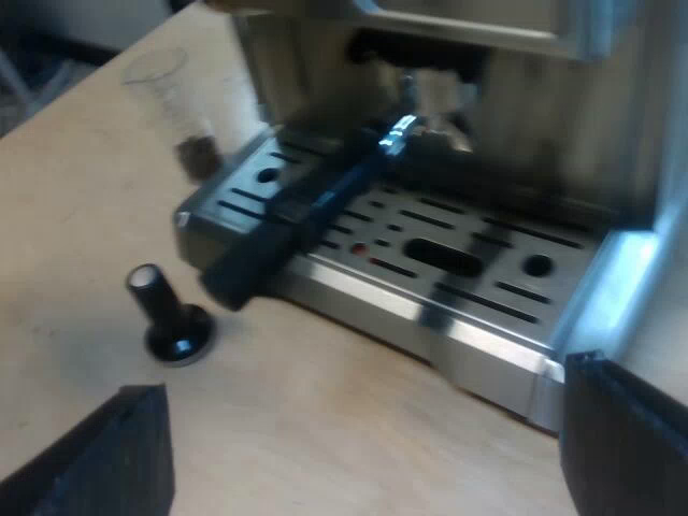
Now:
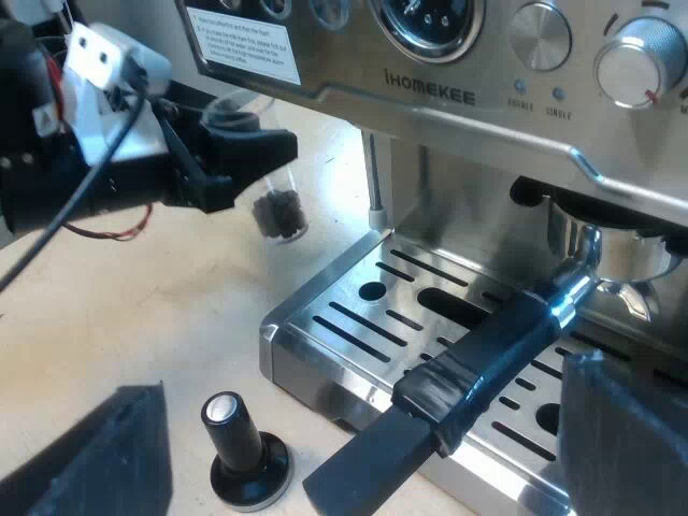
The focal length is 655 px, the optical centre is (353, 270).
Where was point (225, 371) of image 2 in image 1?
hidden
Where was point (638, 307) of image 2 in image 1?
[462, 143]
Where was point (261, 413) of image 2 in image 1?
[184, 290]
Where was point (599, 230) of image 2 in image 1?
[411, 73]
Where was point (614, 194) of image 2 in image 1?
[392, 22]
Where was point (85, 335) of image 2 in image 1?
[17, 254]
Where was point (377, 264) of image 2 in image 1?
[271, 154]
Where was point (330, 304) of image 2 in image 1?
[233, 190]
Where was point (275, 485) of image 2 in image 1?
[201, 341]
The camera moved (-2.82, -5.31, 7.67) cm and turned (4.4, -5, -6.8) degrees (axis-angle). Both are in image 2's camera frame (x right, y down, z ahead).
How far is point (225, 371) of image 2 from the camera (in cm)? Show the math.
In image 1: hidden, so can't triangulate
Depth ≈ 48.5 cm
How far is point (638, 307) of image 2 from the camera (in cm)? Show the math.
In image 1: (462, 143)
Lens distortion: small
Without the rotation = (462, 143) rotated by (-4.4, 5, 6.8) degrees = (532, 210)
Shift in x = 532 - 638 = -106 px
Pixels from centre = 532 - 353 = 179 px
Depth = (focal length * move right - pixels from centre * move ahead) / shift = (655 * (-2.82) - 179 * 7.67) / (-106) = (-1847.1 - 1372.93) / (-106) = -3220.03 / (-106) = 30.4 cm
